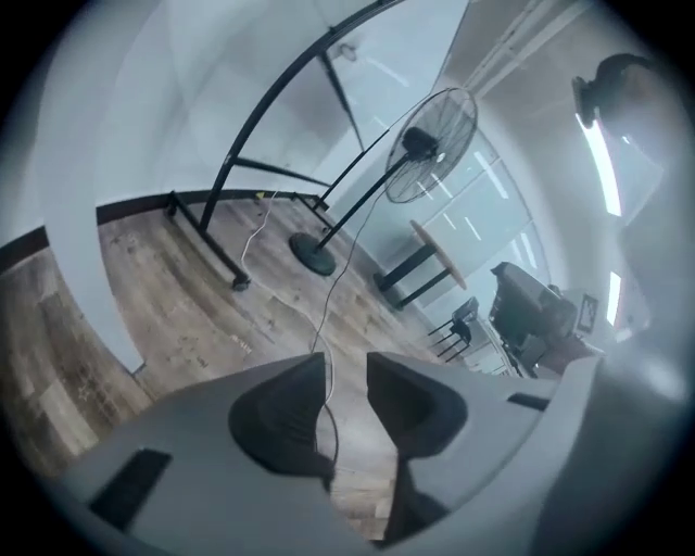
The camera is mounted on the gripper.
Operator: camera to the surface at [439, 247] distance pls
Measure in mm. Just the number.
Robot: 1309
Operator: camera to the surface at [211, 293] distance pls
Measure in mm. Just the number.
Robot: 511
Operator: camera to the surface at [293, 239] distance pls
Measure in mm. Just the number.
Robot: 1110
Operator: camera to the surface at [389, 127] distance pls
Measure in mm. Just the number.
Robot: 1144
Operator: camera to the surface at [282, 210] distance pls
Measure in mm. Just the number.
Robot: 1328
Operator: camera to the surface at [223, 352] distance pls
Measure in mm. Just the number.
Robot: 429
